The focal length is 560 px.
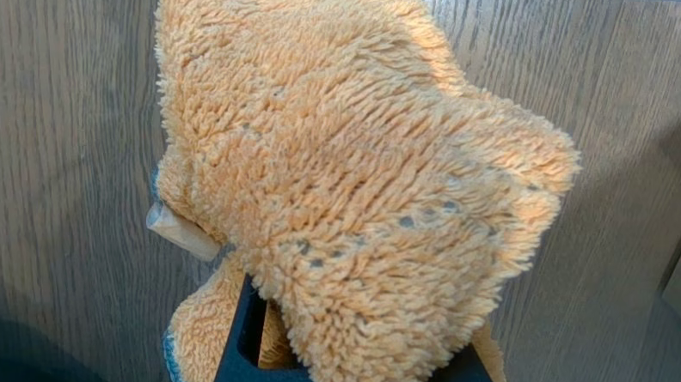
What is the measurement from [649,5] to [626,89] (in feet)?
0.191

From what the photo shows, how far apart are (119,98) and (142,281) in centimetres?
15.6

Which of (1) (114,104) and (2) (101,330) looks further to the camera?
(2) (101,330)

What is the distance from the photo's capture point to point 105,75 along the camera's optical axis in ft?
1.270

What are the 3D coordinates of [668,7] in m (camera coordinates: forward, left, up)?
(0.408, -0.225, 0.127)

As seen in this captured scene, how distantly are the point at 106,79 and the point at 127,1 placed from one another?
5.7 centimetres

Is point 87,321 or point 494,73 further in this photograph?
point 87,321

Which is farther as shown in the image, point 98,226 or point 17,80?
point 98,226

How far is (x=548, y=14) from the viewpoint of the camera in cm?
40.0

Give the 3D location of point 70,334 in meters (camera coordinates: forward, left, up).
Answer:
(0.467, 0.243, -0.128)

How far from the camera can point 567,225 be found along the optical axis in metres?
0.467

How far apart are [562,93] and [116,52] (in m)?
0.324

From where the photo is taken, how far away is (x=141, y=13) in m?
0.374

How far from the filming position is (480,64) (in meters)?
0.407

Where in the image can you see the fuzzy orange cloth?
[352, 162]

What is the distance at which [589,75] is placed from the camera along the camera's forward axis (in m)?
0.420

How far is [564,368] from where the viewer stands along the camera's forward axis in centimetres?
52.8

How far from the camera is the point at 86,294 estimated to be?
452 mm
